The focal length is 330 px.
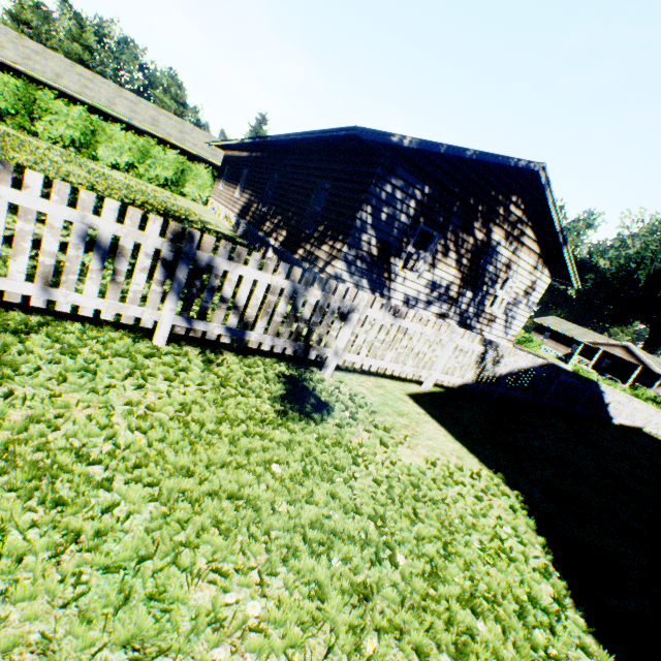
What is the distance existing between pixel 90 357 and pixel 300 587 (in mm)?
2760

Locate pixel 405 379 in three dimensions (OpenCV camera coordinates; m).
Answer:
(1.54, 1.01, 6.78)

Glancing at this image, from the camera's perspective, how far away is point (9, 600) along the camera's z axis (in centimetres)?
145

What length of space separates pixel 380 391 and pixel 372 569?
3.34 metres

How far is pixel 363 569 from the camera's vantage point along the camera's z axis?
2311 mm

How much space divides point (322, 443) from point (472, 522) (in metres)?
1.67

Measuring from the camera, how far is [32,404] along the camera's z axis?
245 cm

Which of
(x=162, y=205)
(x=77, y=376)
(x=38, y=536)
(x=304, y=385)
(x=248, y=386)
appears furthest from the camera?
(x=162, y=205)

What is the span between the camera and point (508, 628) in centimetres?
236

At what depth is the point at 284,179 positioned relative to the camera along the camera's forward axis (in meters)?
13.5

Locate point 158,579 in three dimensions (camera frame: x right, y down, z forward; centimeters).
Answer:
(-89, 129, 171)

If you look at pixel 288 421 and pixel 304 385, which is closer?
pixel 288 421

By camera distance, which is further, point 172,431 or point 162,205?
point 162,205

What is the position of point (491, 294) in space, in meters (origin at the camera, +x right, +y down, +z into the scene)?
(6.18, -1.37, 12.73)

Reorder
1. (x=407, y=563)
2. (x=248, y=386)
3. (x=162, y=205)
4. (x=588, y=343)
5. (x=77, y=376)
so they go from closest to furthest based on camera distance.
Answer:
1. (x=407, y=563)
2. (x=77, y=376)
3. (x=248, y=386)
4. (x=162, y=205)
5. (x=588, y=343)

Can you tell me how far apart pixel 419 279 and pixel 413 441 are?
7205 millimetres

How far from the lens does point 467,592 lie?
8.05 feet

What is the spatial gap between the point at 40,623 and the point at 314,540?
4.86 ft

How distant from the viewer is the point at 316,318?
4793 millimetres

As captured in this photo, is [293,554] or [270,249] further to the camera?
[270,249]

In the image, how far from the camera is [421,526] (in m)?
2.88

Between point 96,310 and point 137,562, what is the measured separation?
10.8 ft

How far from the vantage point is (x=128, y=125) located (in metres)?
24.8
